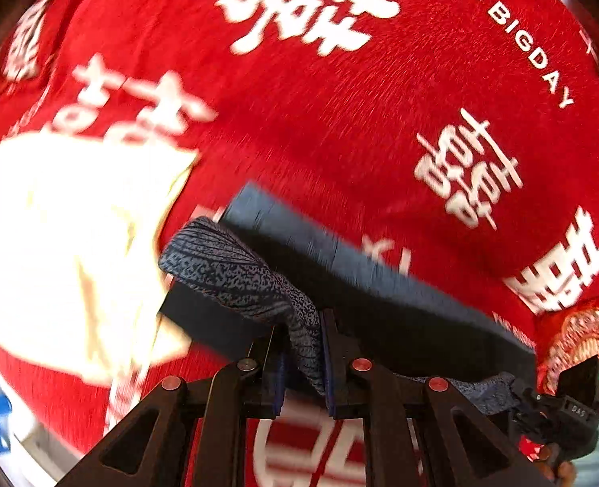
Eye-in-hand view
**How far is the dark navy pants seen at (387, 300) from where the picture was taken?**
31.6 centimeters.

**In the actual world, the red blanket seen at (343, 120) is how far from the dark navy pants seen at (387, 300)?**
25.6 centimeters.

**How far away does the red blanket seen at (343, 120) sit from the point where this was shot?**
30.8 centimeters.

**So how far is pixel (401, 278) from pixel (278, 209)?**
20.5 centimeters.

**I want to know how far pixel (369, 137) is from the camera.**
32.0 centimeters.

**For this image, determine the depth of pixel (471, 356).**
32.4 centimeters.

